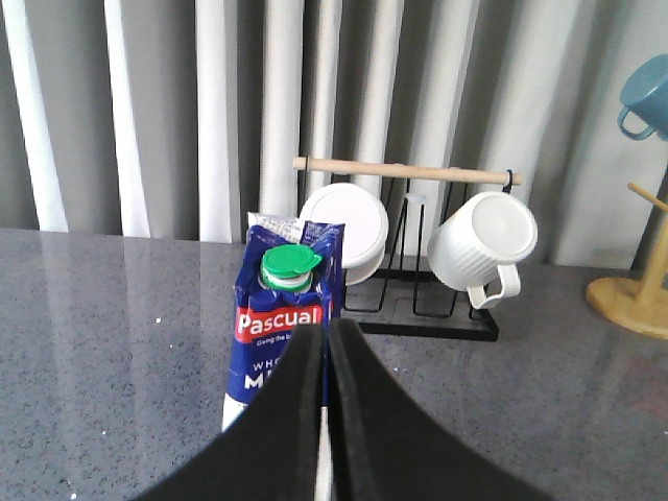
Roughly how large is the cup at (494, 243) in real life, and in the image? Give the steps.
Real span ≈ 11.5 cm
Endpoints: (451, 287), (528, 210)
Apparent span = √((528 − 451)² + (287 − 210)²) = 109 px
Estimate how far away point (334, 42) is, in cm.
62.1
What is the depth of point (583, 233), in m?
0.742
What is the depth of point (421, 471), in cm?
6.2
